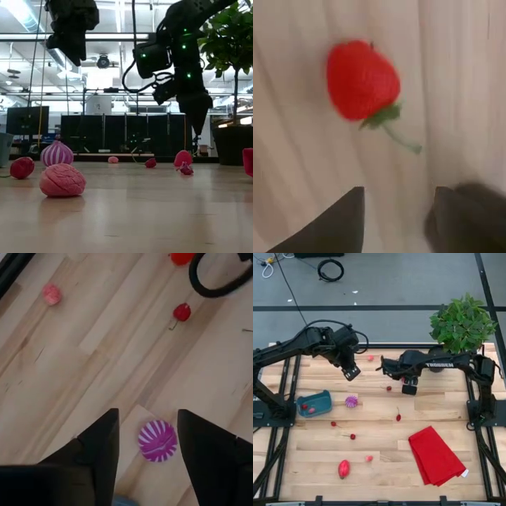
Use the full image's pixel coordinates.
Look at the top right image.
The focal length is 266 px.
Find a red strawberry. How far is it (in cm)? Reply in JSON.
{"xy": [362, 80], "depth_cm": 13.1}
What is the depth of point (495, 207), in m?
0.199
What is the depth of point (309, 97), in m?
0.157
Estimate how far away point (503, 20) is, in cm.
18.8
